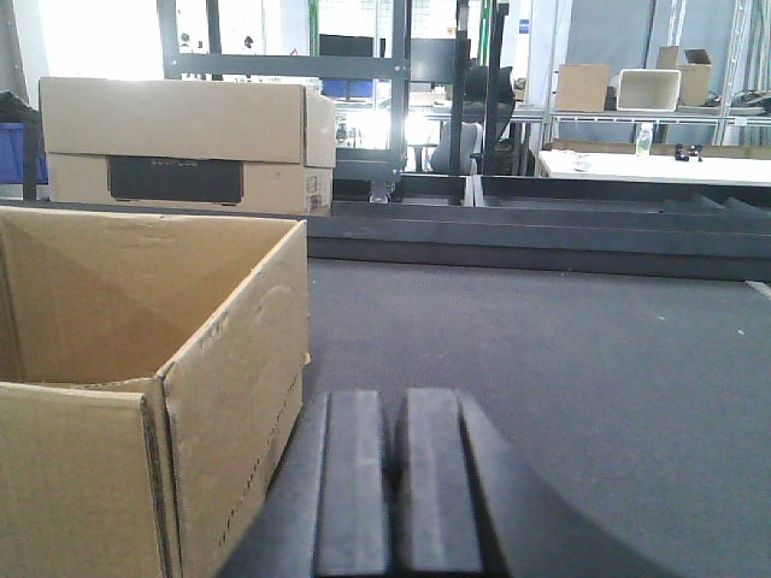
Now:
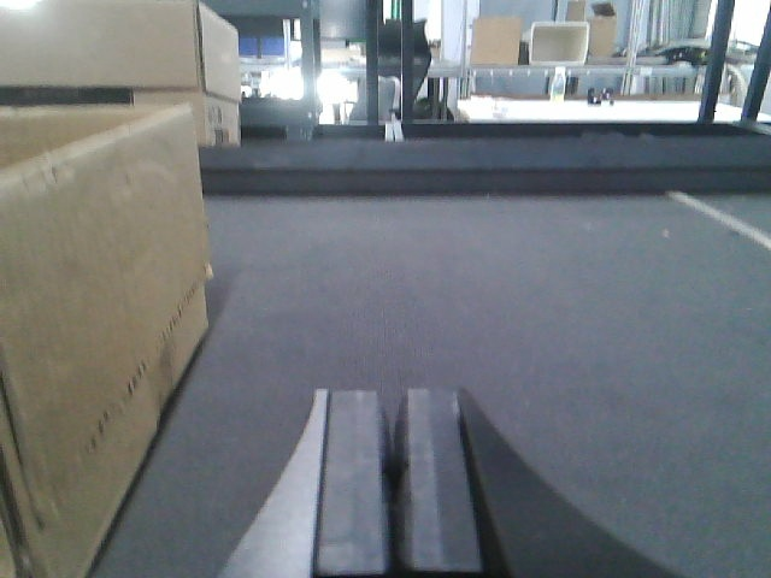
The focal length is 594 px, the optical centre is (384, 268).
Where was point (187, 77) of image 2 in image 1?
[291, 155]
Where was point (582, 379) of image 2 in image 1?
[641, 496]
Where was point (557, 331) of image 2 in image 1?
[621, 439]
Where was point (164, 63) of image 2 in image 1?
[272, 141]
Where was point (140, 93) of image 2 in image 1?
[249, 164]
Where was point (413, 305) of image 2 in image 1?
[485, 396]
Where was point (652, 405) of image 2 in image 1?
[706, 530]
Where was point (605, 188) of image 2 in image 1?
[682, 273]
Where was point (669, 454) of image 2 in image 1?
out of view
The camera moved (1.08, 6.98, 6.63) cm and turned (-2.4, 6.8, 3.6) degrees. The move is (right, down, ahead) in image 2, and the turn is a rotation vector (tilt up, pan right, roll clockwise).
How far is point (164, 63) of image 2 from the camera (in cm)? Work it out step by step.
Match in image 1: (272, 141)
Lens distortion: small
Without the rotation = (272, 141) rotated by (2.4, -6.8, -3.6) degrees = (186, 120)
Shift in y = 120 - 63 = 57 px
Pixels from centre = 120 - 268 = -148 px
Depth = (focal length * move down - pixels from centre * move ahead) / shift = (594 * 6.98 - (-148) * 6.63) / 57 = (4146.12 - (-981.24)) / 57 = 5127.36 / 57 = 90.0 cm
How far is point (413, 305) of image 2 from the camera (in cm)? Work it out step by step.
Match in image 1: (485, 396)
Lens distortion: small
Without the rotation = (485, 396) rotated by (2.4, -6.8, -3.6) degrees = (420, 364)
Shift in y = 364 - 305 = 59 px
Pixels from centre = 364 - 268 = 96 px
Depth = (focal length * move down - pixels from centre * move ahead) / shift = (594 * 6.98 - 96 * 6.63) / 59 = (4146.12 - 636.48) / 59 = 3509.64 / 59 = 59.5 cm
